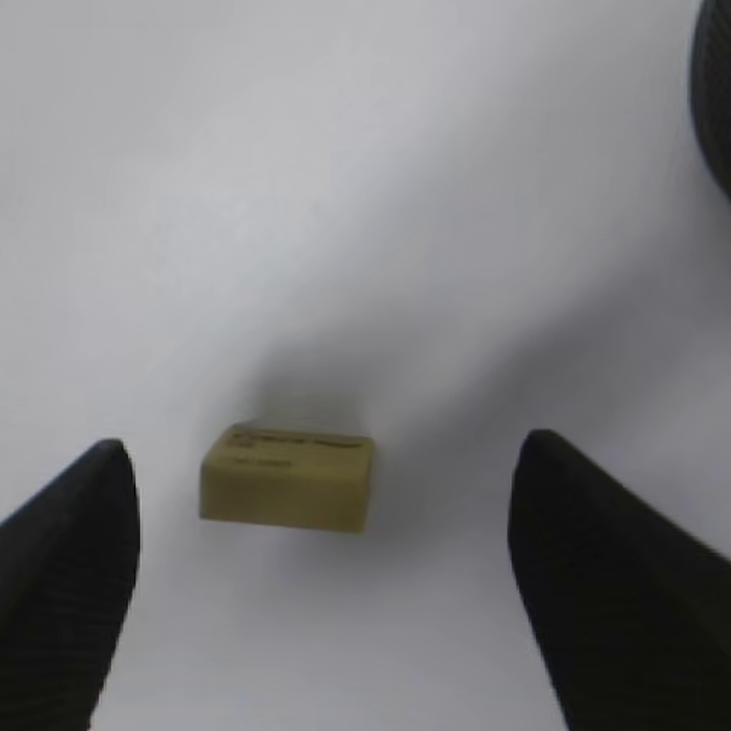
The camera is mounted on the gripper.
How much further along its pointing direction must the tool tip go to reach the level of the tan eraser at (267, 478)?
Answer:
Still 1.8 cm.
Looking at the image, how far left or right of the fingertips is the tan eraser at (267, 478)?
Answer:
Should be 1.1 cm to the left.
